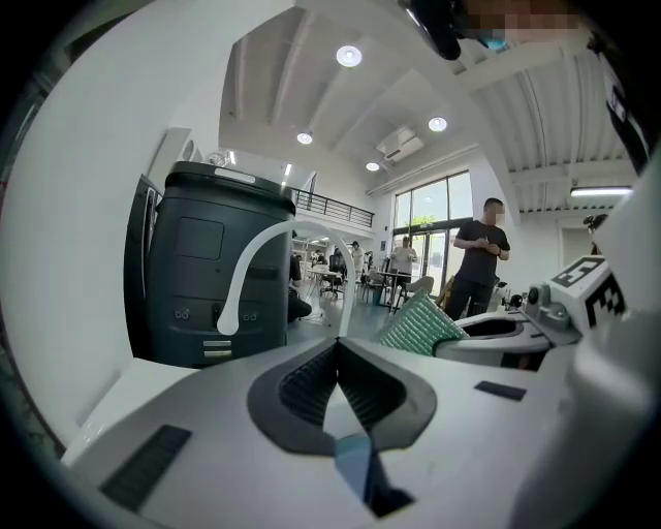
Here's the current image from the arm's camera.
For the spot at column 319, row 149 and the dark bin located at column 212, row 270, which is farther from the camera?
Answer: the spot at column 319, row 149
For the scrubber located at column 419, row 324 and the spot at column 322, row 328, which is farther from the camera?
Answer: the spot at column 322, row 328
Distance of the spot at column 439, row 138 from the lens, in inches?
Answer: about 143.8 in
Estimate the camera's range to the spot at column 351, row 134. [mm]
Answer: about 4552 mm
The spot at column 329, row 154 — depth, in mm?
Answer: about 5530 mm
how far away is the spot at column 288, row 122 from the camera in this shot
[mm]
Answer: about 4077 mm
